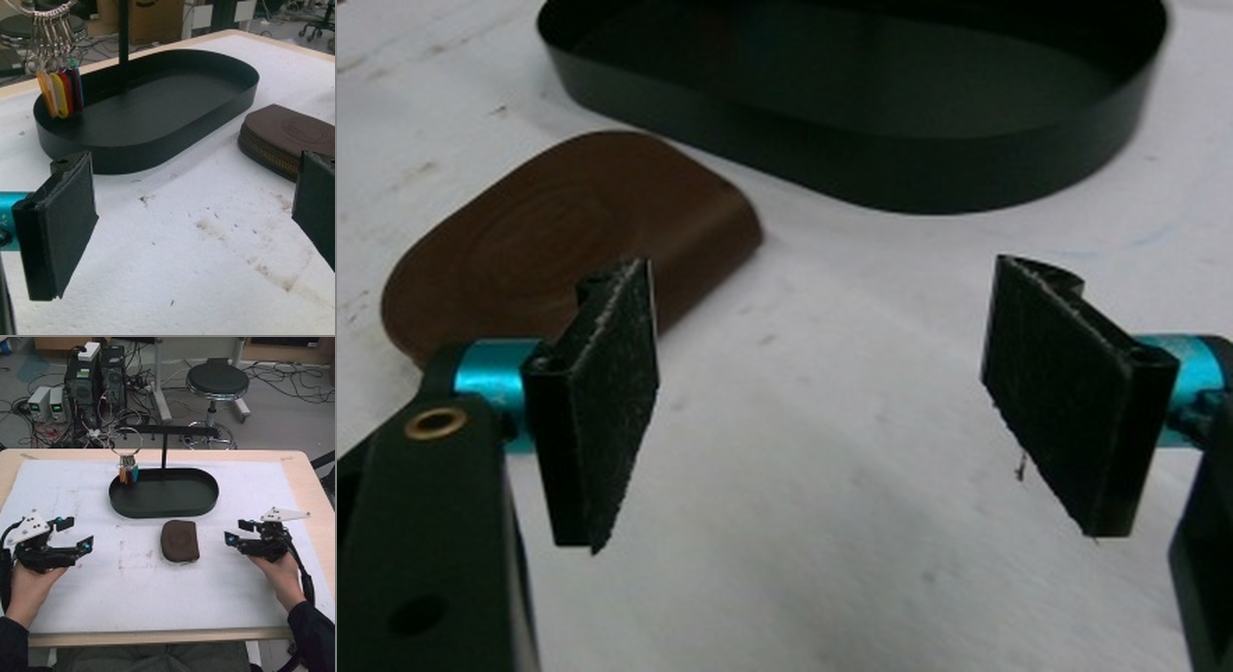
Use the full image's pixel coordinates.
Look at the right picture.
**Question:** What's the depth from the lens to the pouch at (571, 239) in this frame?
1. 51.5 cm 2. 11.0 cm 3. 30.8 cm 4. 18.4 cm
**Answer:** 4. 18.4 cm

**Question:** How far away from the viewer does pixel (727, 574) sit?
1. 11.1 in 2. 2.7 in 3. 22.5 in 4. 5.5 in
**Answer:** 4. 5.5 in

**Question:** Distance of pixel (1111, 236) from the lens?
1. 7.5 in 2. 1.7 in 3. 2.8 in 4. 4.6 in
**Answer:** 1. 7.5 in

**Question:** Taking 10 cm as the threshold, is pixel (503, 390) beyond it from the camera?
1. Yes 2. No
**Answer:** 2. No

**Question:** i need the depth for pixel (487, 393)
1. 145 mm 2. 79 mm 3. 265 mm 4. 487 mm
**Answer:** 2. 79 mm

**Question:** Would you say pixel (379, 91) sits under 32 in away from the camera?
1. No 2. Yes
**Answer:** 2. Yes

